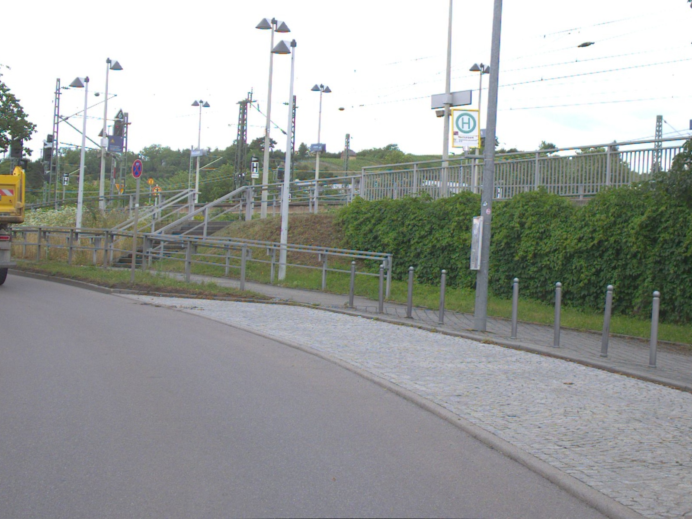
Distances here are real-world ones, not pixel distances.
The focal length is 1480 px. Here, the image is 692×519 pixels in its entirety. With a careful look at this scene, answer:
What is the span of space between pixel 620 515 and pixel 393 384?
7030 mm

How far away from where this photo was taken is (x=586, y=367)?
56.9 ft

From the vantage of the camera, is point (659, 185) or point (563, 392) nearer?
point (563, 392)

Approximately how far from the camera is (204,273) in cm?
3854

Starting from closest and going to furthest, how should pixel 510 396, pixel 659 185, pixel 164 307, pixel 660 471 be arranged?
pixel 660 471, pixel 510 396, pixel 164 307, pixel 659 185

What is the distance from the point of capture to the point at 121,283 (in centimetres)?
3262

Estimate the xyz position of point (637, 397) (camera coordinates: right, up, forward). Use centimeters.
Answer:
(276, -130, 1406)

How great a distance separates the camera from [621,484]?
9.12 m

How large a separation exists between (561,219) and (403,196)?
266 inches

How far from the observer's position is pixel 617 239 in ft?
103

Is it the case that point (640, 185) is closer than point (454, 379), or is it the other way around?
point (454, 379)

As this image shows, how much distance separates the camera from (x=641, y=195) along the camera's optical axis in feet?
103

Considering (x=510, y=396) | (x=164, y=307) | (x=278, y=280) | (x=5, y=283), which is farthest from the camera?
(x=278, y=280)

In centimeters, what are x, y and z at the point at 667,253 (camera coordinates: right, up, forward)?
(661, 12, 3041)

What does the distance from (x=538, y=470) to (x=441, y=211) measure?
27208mm

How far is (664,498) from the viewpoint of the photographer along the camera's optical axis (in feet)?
27.9

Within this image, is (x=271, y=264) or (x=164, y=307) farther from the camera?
(x=271, y=264)

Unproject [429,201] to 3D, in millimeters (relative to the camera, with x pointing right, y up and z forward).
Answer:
(2116, 1469, 37585)

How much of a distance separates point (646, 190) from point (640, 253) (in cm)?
139

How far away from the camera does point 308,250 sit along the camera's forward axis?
3914cm

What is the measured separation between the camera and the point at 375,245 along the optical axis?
126 ft

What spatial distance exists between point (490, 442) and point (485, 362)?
6748mm

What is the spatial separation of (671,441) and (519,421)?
1.46m
